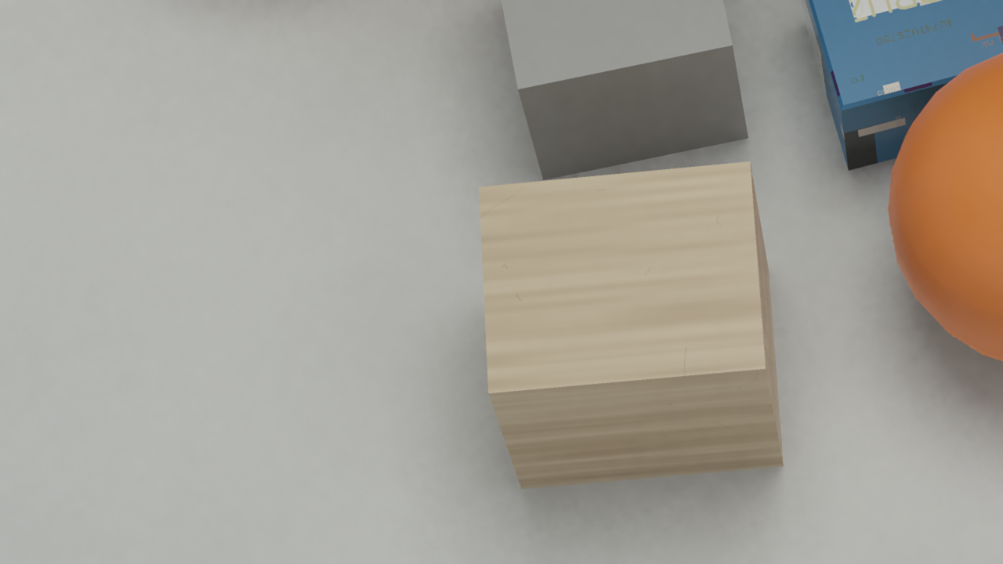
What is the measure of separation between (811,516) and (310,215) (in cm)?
13.7

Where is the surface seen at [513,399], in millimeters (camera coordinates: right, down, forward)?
(3, 25, 915)

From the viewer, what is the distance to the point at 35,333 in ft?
3.26

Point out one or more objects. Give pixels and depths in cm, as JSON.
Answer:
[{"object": "block", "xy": [630, 325], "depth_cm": 91.4}]

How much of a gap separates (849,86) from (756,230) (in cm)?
4.9

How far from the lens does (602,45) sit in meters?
0.95

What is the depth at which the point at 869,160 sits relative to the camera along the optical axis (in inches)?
38.65

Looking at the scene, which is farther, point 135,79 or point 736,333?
point 135,79

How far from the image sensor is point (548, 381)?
91.1 centimetres

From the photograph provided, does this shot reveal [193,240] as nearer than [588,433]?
No

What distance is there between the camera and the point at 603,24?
953 mm

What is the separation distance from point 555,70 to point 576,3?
0.02 m

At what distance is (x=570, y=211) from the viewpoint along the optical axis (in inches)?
36.46

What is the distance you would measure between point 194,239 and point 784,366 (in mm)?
140

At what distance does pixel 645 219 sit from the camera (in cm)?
92.3

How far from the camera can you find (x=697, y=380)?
2.987 ft

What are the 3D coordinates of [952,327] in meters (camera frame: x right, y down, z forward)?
(0.097, 0.010, 0.933)

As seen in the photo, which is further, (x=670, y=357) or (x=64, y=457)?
(x=64, y=457)
